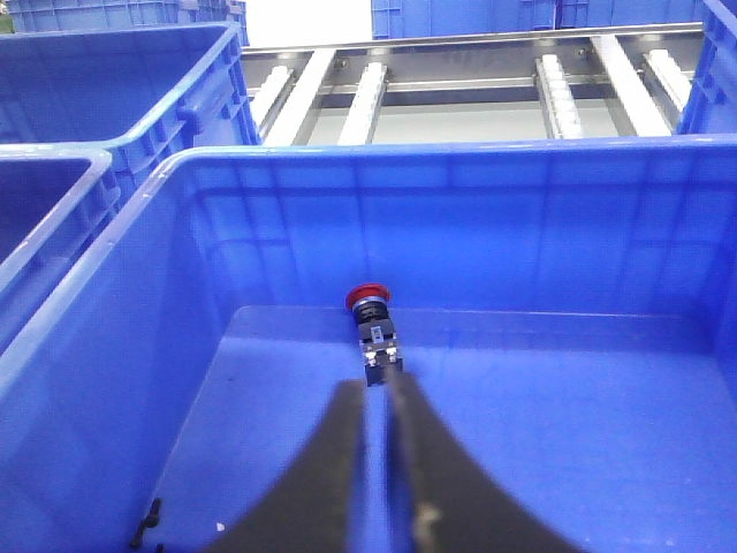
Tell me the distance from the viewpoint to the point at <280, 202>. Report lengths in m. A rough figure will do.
0.45
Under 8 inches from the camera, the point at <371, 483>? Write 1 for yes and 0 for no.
1
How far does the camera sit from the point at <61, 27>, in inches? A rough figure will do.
58
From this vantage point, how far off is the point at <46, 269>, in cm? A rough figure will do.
37
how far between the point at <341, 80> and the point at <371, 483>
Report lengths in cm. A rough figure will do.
102
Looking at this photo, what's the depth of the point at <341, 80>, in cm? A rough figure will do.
105
